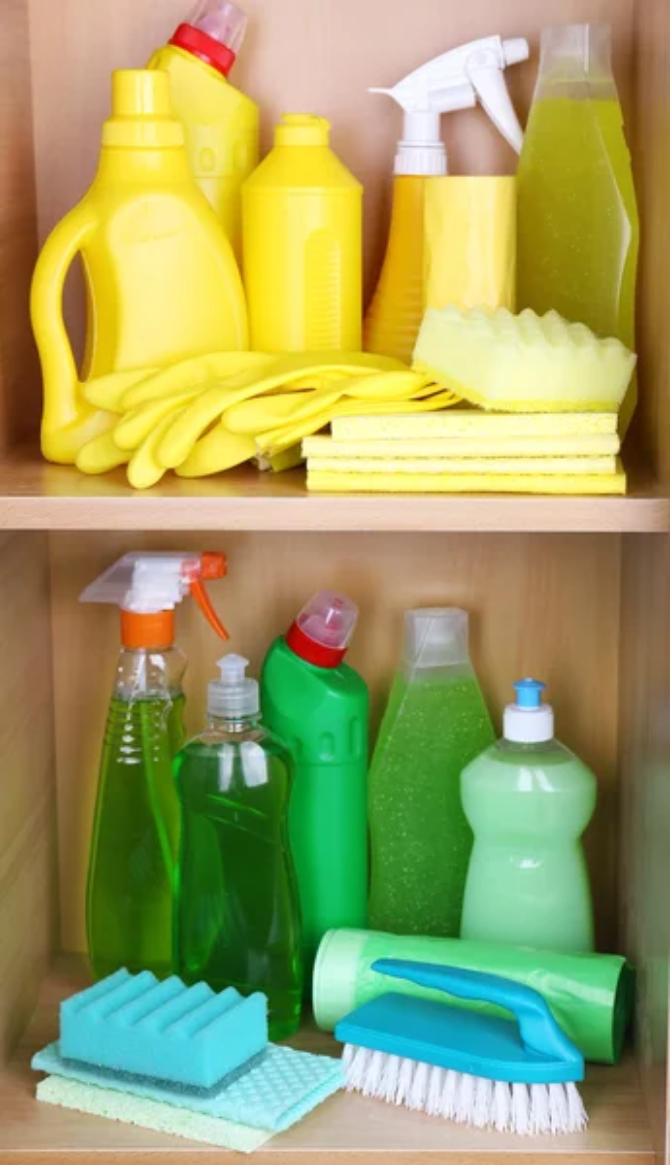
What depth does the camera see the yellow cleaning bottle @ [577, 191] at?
around 1.71 m
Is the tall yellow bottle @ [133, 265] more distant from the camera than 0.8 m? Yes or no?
yes
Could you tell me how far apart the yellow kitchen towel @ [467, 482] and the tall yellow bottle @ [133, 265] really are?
around 0.25 m
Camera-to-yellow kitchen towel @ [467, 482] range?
around 1.61 m
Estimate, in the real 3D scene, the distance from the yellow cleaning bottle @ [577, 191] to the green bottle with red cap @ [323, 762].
around 0.41 m
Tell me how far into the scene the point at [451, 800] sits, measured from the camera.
around 1.84 m
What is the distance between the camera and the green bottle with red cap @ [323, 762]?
around 1.80 m
